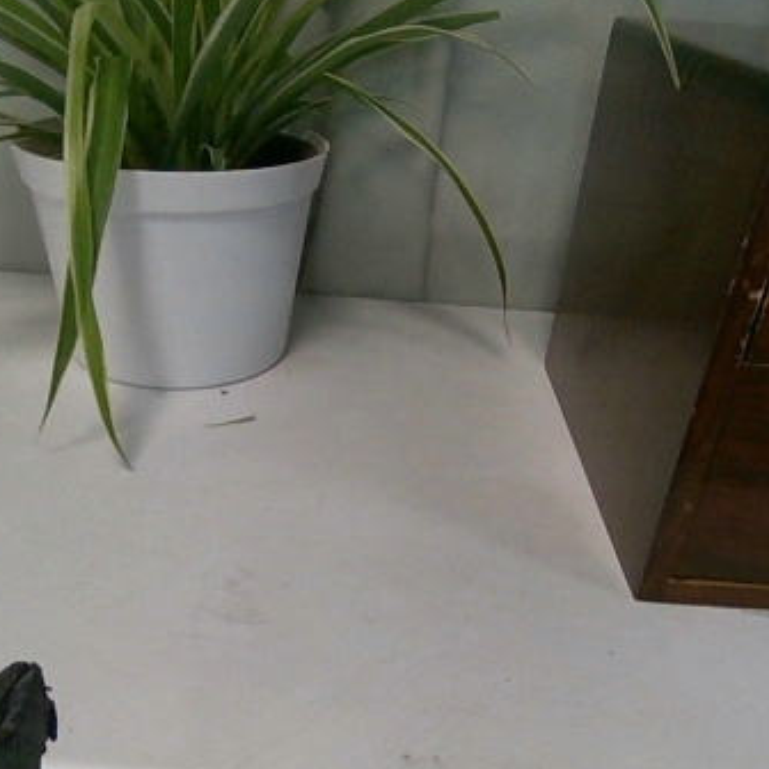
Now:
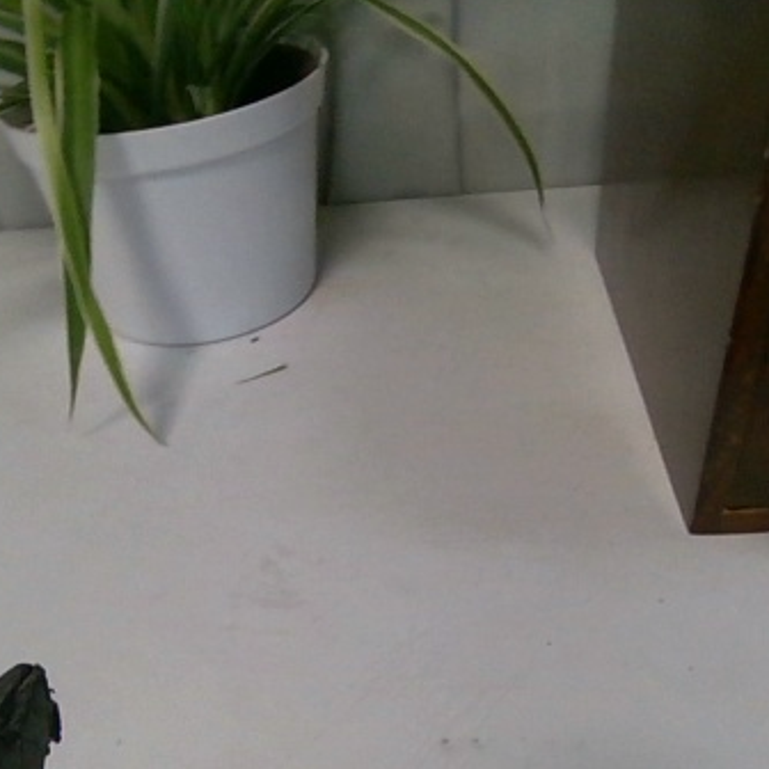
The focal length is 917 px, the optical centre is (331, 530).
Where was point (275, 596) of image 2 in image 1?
[238, 613]
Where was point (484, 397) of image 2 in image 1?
[443, 467]
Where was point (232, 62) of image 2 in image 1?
[242, 136]
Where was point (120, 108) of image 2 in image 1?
[131, 158]
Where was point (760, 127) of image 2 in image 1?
[740, 222]
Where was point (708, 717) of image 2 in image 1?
[657, 755]
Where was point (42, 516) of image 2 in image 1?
out of view
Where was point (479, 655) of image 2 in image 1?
[439, 684]
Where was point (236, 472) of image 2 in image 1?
[202, 502]
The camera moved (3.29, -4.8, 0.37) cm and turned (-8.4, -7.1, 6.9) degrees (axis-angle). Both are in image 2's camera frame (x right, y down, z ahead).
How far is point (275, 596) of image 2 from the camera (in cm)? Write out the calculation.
Same point in image 1: (238, 613)
Lens distortion: small
Corrected for the turn = (238, 613) rotated by (8.4, 7.1, -6.9) degrees = (354, 482)
Parallax in y = 482 - 596 = -114 px
Pixels from centre = 482 - 530 = -48 px
Depth = (focal length · move down - pixels from centre · move ahead) / parallax = (917 · (-4.8) - (-48) · 0.37) / (-114) = (-4401.6 - (-17.76)) / (-114) = -4383.84 / (-114) = 38.5 cm
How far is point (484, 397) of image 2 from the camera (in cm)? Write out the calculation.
Same point in image 1: (443, 467)
Lens distortion: small
Corrected for the turn = (443, 467) rotated by (8.4, 7.1, -6.9) degrees = (547, 306)
Parallax in y = 306 - 397 = -91 px
Pixels from centre = 306 - 530 = -224 px
Depth = (focal length · move down - pixels from centre · move ahead) / parallax = (917 · (-4.8) - (-224) · 0.37) / (-91) = (-4401.6 - (-82.88)) / (-91) = -4318.72 / (-91) = 47.5 cm
